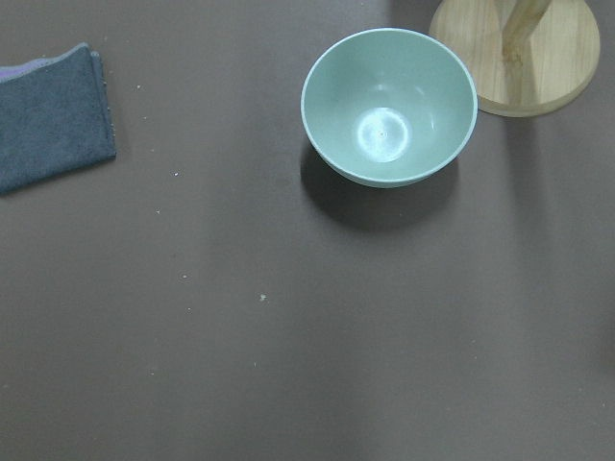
point (x=309, y=214) distance to camera (m):
0.38
nearer to lens (point (x=159, y=133) / point (x=305, y=99)):
point (x=305, y=99)
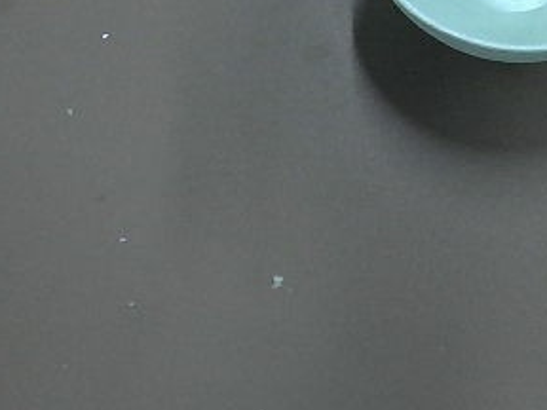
point (x=329, y=38) distance to camera (m):
0.39
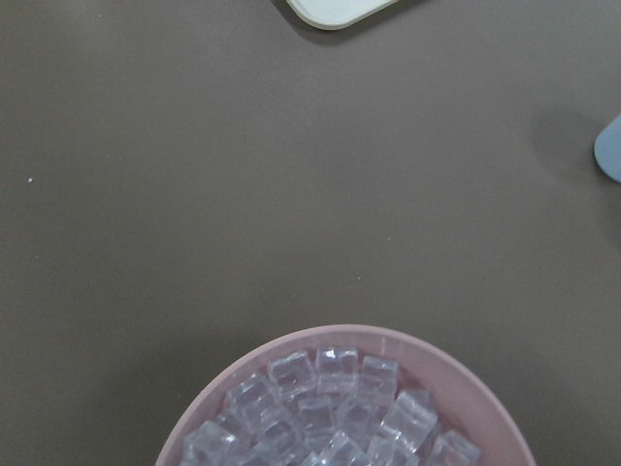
point (x=131, y=84) distance to camera (m):
0.36
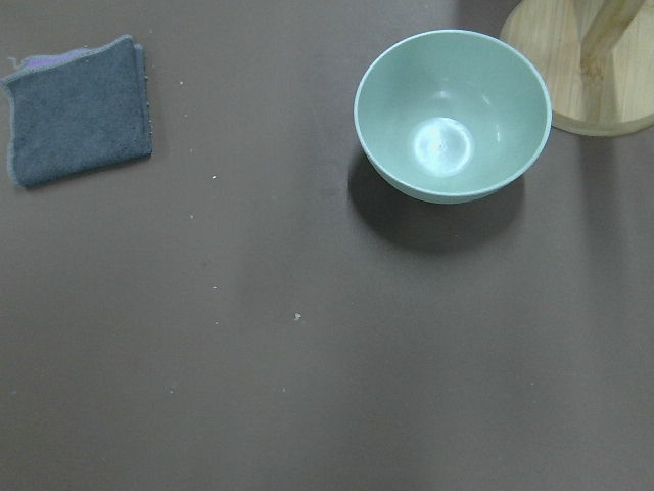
point (x=521, y=207) distance to camera (m):
0.36
